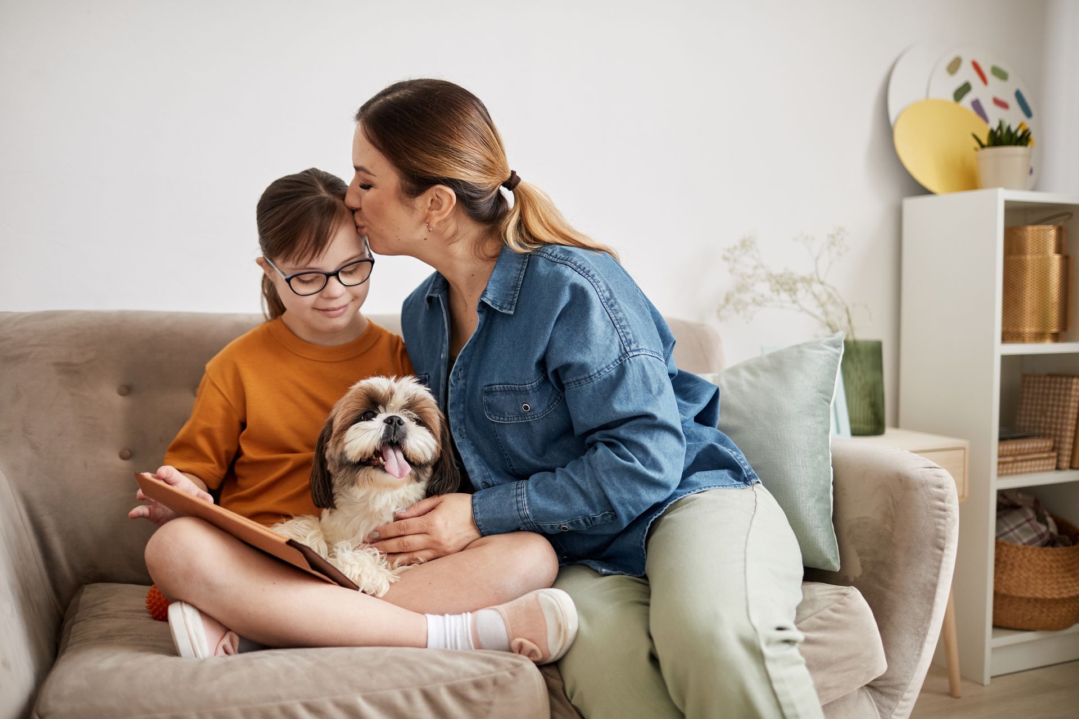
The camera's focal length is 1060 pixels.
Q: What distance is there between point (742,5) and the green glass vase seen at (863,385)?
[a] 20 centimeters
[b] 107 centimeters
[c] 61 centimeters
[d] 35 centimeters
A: b
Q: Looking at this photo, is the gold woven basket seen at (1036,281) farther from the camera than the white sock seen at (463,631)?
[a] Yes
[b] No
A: a
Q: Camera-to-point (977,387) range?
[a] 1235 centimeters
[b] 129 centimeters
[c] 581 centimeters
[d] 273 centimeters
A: d
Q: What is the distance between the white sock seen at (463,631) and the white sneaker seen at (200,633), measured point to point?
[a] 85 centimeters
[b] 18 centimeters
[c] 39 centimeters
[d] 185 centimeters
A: c
